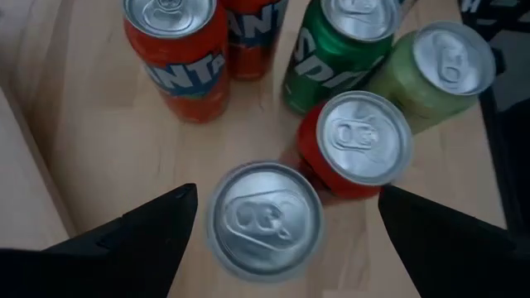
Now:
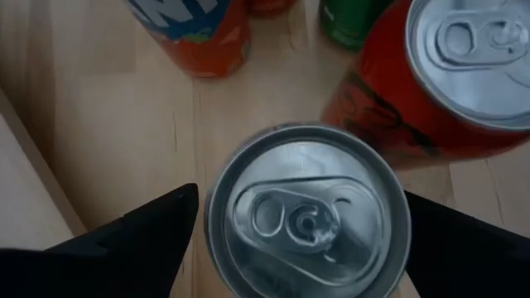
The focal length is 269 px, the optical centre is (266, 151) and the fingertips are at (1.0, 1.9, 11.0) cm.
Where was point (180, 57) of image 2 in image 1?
[175, 106]
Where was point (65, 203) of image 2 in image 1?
[62, 207]
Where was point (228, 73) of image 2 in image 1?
[208, 120]
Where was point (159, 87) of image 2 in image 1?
[150, 122]
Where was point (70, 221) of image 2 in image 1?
[65, 222]
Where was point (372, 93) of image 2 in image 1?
[301, 155]
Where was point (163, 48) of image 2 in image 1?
[163, 98]
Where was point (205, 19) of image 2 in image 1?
[201, 87]
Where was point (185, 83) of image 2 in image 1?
[172, 122]
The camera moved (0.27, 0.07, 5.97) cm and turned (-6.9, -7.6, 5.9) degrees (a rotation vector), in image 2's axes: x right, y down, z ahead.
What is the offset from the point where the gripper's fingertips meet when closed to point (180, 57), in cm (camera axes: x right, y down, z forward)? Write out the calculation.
Match in image 1: (175, 106)
Lens distortion: small
Corrected for the turn = (175, 106) rotated by (6.9, 7.6, -5.9) degrees = (206, 82)
Disparity in x = 206 - 180 = 26 px
Pixels from centre = 206 - 266 = -60 px
Depth = (focal length × move right - pixels from centre × move ahead) / disparity = (269 × 0.27 - (-60) × 5.97) / 26 = (72.63 - (-358.2)) / 26 = 430.83 / 26 = 16.6 cm
Right of the camera = (x - centre x) × depth / focal length = (180 - 266) × 16.6 / 269 = -5.3 cm
Down from the camera = (y - centre y) × depth / focal length = (57 - 151) × 16.6 / 269 = -5.8 cm
From the fingertips = (right, down, depth) - fingertips = (-5.3, -5.8, 16.6) - (1.0, 1.9, 11.0) = (-6.3, -7.7, 5.6) cm
Between the fingers? no
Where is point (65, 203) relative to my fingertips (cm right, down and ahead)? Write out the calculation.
Match in image 1: (62, 207)
Lens distortion: small
Corrected for the turn = (62, 207) rotated by (6.9, 7.6, -5.9) degrees = (121, 187)
Disparity in x = 121 - 65 = 56 px
Pixels from centre = 121 - 266 = -145 px
Depth = (focal length × move right - pixels from centre × move ahead) / disparity = (269 × 0.27 - (-145) × 5.97) / 56 = (72.63 - (-865.65)) / 56 = 938.28 / 56 = 16.8 cm
Right of the camera ≈ -12.7 cm
Down from the camera ≈ 3.3 cm
From the fingertips = (right, down, depth) - fingertips = (-12.7, 3.3, 16.8) - (1.0, 1.9, 11.0) = (-13.7, 1.4, 5.8) cm
Between the fingers? no
